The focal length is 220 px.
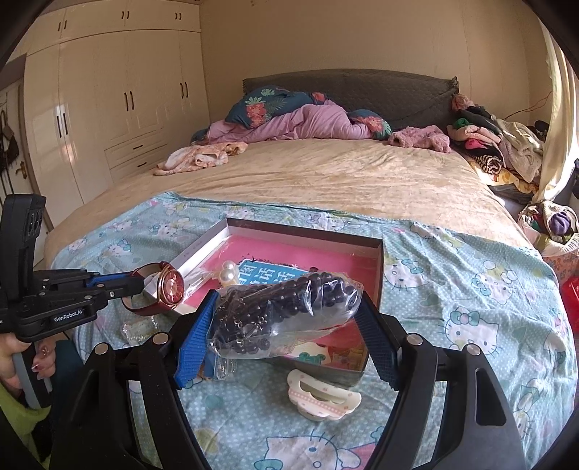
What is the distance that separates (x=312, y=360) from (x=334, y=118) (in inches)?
57.84

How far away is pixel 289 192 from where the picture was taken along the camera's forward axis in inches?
24.43

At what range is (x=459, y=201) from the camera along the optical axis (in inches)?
20.97

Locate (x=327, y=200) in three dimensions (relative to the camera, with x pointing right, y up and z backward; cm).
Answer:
(9.5, 8.7, -55.1)

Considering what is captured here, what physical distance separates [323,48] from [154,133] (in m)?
1.989

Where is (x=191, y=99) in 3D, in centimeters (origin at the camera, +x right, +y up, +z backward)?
(-123.7, 172.2, -224.4)

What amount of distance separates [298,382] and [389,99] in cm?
202.7

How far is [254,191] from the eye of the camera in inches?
25.14

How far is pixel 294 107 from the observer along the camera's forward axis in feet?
4.533

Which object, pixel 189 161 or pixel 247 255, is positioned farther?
pixel 189 161

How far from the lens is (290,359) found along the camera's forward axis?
182 mm

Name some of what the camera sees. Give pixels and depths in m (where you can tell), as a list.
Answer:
- white hair clip (321, 394): 0.167 m
- small clear packet (139, 329)

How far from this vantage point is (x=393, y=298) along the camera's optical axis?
0.276m

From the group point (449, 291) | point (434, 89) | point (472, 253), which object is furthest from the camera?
point (434, 89)

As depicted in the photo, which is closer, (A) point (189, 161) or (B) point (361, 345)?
(B) point (361, 345)

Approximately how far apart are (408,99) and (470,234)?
5.414 ft

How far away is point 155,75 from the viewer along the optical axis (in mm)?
1636

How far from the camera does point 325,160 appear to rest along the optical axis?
914 mm
